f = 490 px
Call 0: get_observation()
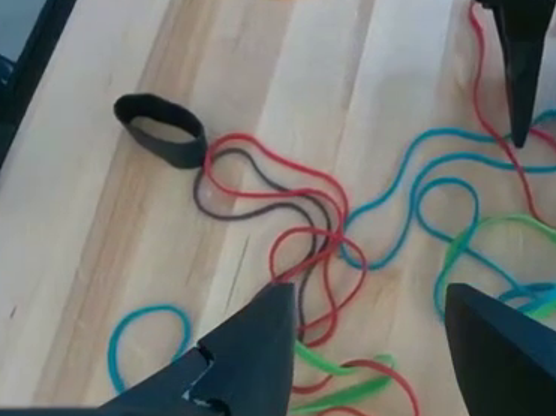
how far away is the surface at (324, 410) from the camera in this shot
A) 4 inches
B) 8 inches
B) 8 inches
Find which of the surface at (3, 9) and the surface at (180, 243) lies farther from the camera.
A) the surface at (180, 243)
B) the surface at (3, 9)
B) the surface at (3, 9)
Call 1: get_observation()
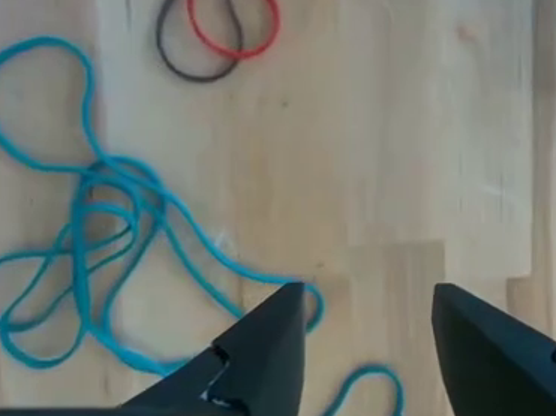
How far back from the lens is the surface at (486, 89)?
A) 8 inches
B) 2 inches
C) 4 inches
A) 8 inches
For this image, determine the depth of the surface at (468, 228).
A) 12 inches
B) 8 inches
B) 8 inches
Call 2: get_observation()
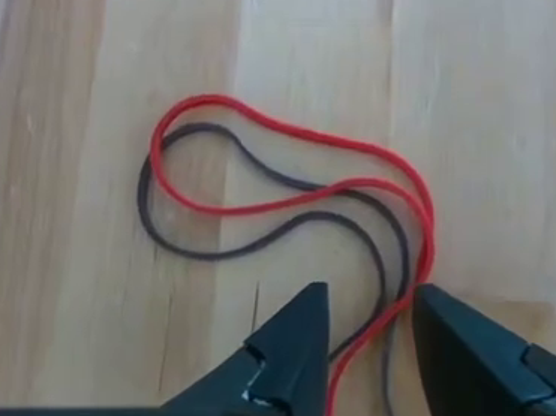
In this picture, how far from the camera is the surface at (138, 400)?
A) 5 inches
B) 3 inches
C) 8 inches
A) 5 inches
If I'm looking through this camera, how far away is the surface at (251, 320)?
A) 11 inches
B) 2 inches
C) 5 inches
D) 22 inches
C) 5 inches
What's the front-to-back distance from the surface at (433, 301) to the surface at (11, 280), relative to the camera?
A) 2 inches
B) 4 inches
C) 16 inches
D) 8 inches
A) 2 inches
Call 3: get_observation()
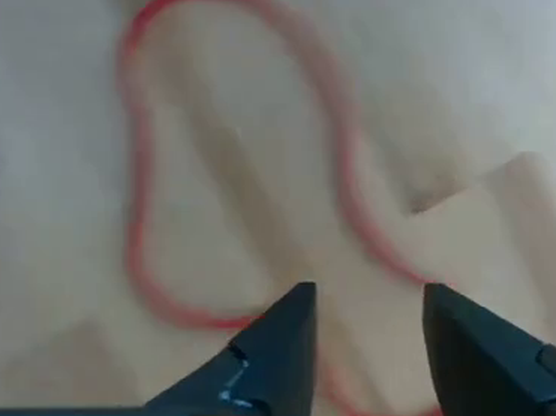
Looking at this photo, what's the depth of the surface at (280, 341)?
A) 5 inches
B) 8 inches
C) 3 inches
C) 3 inches
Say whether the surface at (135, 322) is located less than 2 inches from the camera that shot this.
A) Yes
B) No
B) No
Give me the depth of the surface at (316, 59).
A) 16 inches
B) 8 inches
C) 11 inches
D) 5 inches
D) 5 inches
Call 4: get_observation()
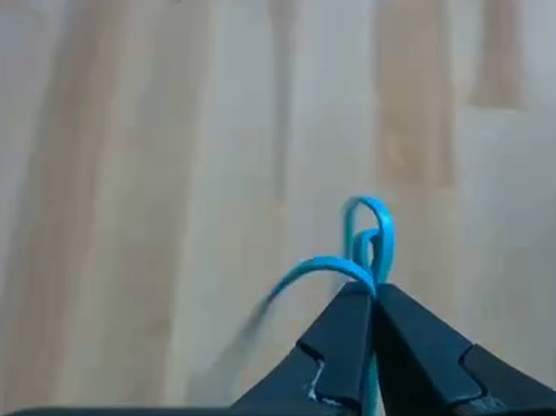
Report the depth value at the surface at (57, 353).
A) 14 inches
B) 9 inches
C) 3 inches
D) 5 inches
B) 9 inches
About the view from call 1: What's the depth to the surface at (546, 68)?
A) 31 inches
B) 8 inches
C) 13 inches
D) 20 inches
B) 8 inches
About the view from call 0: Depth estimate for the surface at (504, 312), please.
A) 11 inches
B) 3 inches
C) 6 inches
B) 3 inches
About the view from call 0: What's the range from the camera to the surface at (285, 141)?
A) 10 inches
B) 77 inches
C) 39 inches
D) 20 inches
A) 10 inches
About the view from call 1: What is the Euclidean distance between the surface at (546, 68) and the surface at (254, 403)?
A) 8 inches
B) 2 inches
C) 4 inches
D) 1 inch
A) 8 inches
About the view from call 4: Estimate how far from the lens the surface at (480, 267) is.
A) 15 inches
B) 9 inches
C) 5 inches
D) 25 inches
B) 9 inches
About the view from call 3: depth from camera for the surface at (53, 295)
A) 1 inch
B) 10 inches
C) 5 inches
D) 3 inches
C) 5 inches
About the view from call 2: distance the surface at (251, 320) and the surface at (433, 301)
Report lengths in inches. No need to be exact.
2 inches.
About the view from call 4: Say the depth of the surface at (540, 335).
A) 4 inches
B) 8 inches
B) 8 inches
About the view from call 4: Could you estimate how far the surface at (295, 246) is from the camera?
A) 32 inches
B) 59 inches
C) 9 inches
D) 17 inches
C) 9 inches
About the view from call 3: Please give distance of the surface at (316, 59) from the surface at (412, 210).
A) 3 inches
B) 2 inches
B) 2 inches
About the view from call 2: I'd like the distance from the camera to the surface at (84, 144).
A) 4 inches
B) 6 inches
B) 6 inches
